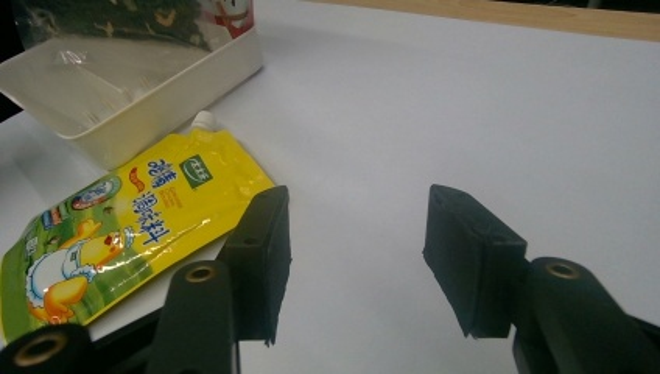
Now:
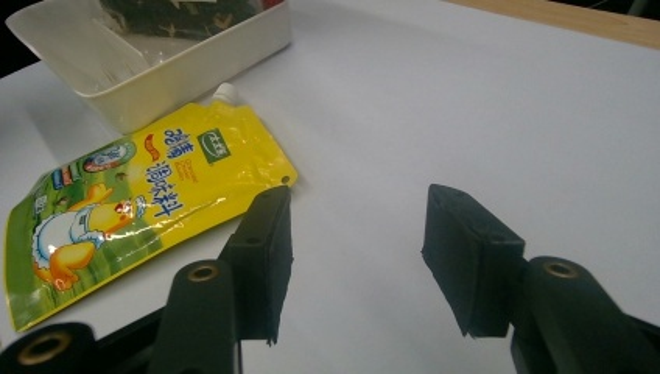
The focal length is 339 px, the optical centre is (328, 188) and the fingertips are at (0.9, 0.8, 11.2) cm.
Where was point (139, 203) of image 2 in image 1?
[127, 233]
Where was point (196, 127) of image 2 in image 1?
[178, 155]
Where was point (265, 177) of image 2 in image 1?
[247, 195]
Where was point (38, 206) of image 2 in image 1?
[29, 248]
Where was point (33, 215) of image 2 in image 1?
[25, 258]
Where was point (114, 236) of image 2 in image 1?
[105, 267]
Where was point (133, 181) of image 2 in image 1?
[120, 213]
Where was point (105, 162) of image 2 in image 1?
[92, 199]
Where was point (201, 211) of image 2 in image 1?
[188, 234]
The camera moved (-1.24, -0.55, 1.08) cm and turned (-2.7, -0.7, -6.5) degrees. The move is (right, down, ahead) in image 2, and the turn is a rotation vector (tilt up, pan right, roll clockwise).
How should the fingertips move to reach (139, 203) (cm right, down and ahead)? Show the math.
In image 1: (127, 233)
Lens distortion: small
Without the rotation = (127, 233) rotated by (2.7, 0.7, 6.5) degrees = (130, 194)
Disparity in x = 130 − 139 = -9 px, too small to triangulate
Estimated depth ≈ 23.5 cm
Right of the camera = (x − centre x) × depth ÷ focal length = (139 − 328) × 23.5 ÷ 339 = -13.1 cm
Down from the camera = (y − centre y) × depth ÷ focal length = (203 − 188) × 23.5 ÷ 339 = 1.0 cm
Offset = (right, down, depth) − fingertips = (-13.1, 1.0, 23.5) − (0.9, 0.8, 11.2) = (-14.0, 0.2, 12.3) cm
Between the fingers? no
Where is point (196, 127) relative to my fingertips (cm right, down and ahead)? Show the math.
In image 1: (178, 155)
Lens distortion: small
Without the rotation = (178, 155) rotated by (2.7, 0.7, 6.5) degrees = (188, 122)
Disparity in x = 188 − 196 = -8 px, too small to triangulate
Estimated depth ≈ 29.0 cm
Right of the camera = (x − centre x) × depth ÷ focal length = (196 − 328) × 29.0 ÷ 339 = -11.3 cm
Down from the camera = (y − centre y) × depth ÷ focal length = (127 − 188) × 29.0 ÷ 339 = -5.2 cm
Offset = (right, down, depth) − fingertips = (-11.3, -5.2, 29.0) − (0.9, 0.8, 11.2) = (-12.2, -6.0, 17.8) cm
Between the fingers? no
